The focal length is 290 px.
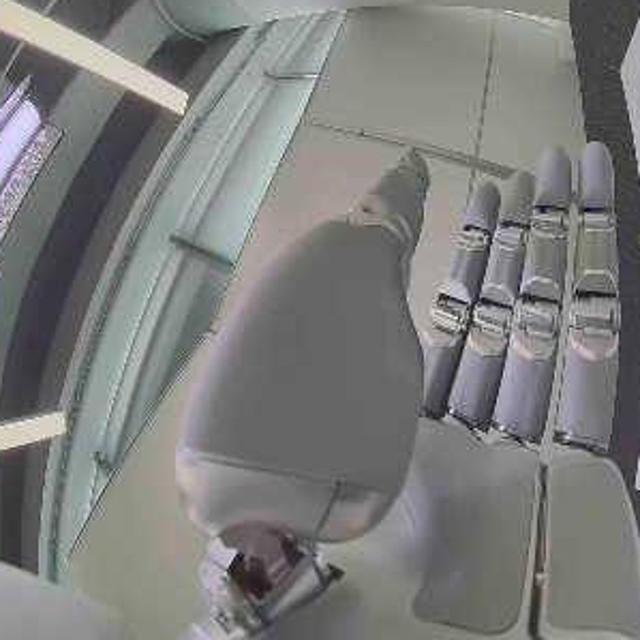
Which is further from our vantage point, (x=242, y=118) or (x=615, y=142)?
(x=242, y=118)

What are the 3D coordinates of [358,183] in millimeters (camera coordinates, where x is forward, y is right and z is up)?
(1234, 163, 487)

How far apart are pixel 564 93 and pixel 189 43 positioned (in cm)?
254.8

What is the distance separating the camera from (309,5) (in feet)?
3.943

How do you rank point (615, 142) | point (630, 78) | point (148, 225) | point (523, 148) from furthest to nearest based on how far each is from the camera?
point (148, 225), point (523, 148), point (615, 142), point (630, 78)

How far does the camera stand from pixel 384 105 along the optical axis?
4.147 ft

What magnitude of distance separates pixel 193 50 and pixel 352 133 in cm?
156.9

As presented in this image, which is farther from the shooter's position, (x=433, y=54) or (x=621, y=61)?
(x=433, y=54)

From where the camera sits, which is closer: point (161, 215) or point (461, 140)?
point (461, 140)

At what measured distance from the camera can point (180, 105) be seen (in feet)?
4.300

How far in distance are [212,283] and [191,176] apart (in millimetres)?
636

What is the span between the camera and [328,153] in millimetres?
1330

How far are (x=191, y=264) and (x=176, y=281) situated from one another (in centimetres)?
15.0

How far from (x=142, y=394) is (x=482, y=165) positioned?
7.476ft

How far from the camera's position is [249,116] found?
2012 millimetres

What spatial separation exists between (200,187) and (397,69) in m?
1.504

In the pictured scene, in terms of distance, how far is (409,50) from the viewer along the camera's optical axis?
125.5 cm

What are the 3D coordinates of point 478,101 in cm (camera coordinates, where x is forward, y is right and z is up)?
(107.7, 73.5, 82.5)

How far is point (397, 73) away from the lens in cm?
126.2

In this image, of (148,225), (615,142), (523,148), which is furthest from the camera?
(148,225)

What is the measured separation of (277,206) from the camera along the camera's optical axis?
4.499 feet

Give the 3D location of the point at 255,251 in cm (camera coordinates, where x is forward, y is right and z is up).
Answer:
(136.2, -30.6, 24.8)

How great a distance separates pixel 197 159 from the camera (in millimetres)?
1878
